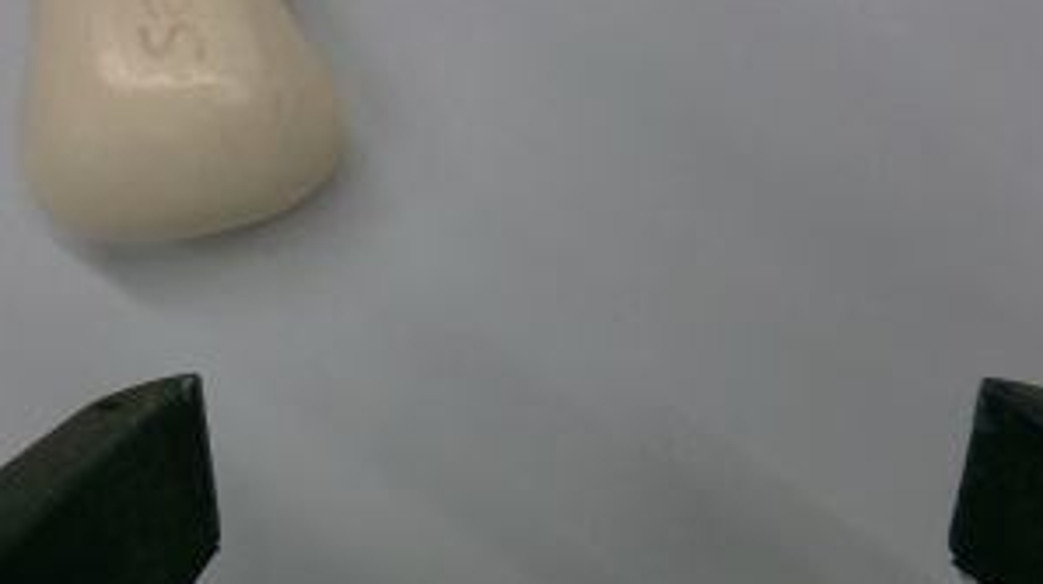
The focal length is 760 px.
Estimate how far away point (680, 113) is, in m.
0.152
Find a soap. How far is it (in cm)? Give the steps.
Pixel: (173, 78)
Endpoints: (22, 87), (330, 87)
Span in the image = 330 − 22 = 308 px
Real span ≈ 4.7 cm
Distance = focal length × real span / span in the image = 760 × 4.7 / 308 = 11.6 cm
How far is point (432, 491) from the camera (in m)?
0.132
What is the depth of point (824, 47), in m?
0.159
